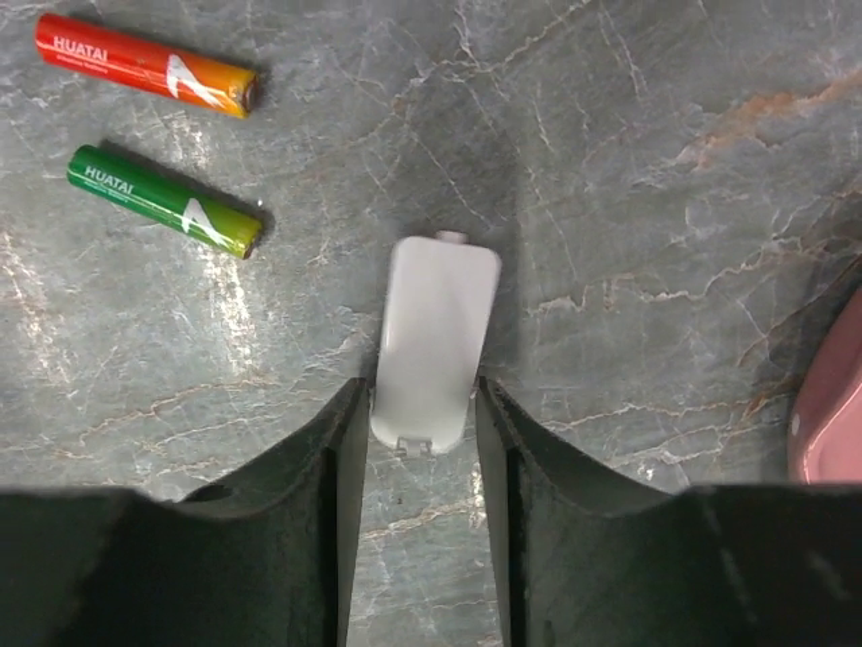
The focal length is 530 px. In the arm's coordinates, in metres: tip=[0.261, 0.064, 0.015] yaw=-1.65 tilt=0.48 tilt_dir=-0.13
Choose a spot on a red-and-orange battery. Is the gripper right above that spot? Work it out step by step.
Red-and-orange battery: at (85, 47)
Where the gripper would land: (420, 388)
Gap right in the image ≈ -0.068 m
Gap up in the image ≈ 0.087 m
Image right, in the arm's axes = (cos(yaw), sin(yaw)) = (cos(-1.65), sin(-1.65)) = (-0.079, -0.997)
Image up, in the arm's axes = (-sin(yaw), cos(yaw)) = (0.997, -0.079)
Move = gap right · image right + gap up · image up = -0.068 · (-0.079, -0.997) + 0.087 · (0.997, -0.079) = (0.092, 0.061) m
Goal = tip + move = (0.261, 0.064) + (0.092, 0.061) = (0.353, 0.125) m
Distance to move = √(0.092² + 0.061²) = 0.110 m
Lined up (within 0.02 m)? 0.110 ≥ 0.02, so no
